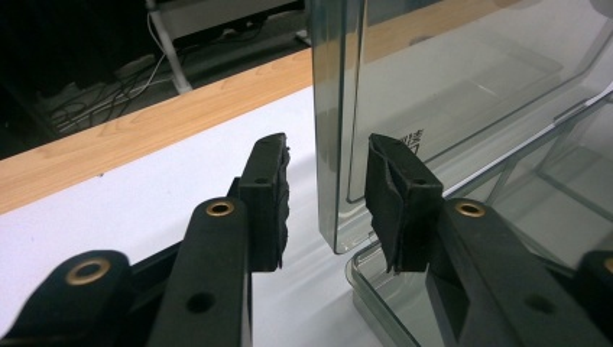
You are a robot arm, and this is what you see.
Query: Give the depth of point x=61, y=159 relative to the camera. [cm]
Result: 26.6
Query: how far apart point x=67, y=71 and point x=61, y=159
[cm]
Result: 171.6
Query: Check which of point x=380, y=331 and point x=67, y=71 is farther from the camera.
Result: point x=67, y=71
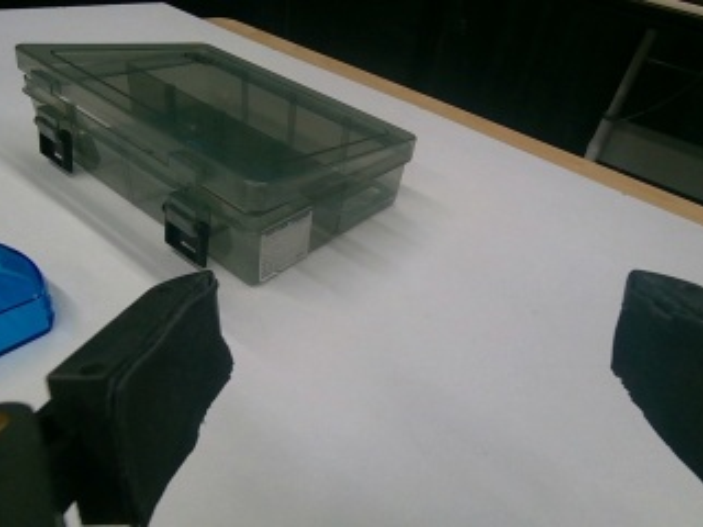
Query: Give the depth of point x=119, y=290 relative to the camera. [cm]
Result: 21.8
Query: how far apart point x=416, y=345 and point x=302, y=475
[cm]
Result: 7.9
Query: Check which of point x=416, y=345 and point x=282, y=102 is farther from the camera.
Result: point x=282, y=102
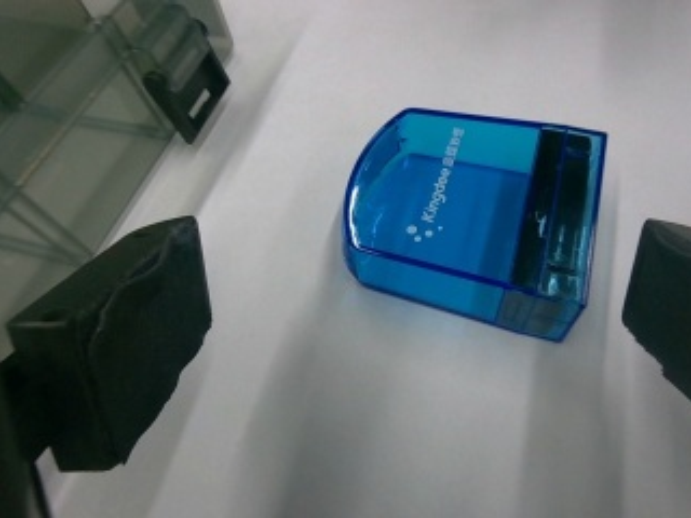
Query: Give the depth of point x=666, y=326 relative to the camera. [cm]
Result: 7.4
Query: how far apart point x=504, y=39 and point x=255, y=208
[cm]
Result: 10.8
Query: Check which of point x=314, y=165 and point x=234, y=31 is farther from the camera.
Result: point x=234, y=31
